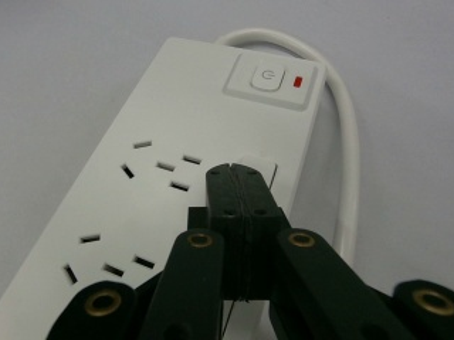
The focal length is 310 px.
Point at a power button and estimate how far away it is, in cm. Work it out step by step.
Location: (267, 75)
Edge pixels: (255, 72), (281, 80)
Span in the image = sqrt((281 - 255)^2 + (80 - 72)^2) = 27 px
True span: about 1.3 cm
Depth = focal length * true span / span in the image = 310 * 1.3 / 27 = 14.9 cm
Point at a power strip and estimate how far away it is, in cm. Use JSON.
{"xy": [222, 105], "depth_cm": 13.9}
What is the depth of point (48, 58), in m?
0.209
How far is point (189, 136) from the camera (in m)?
0.132
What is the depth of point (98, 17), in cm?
22.7
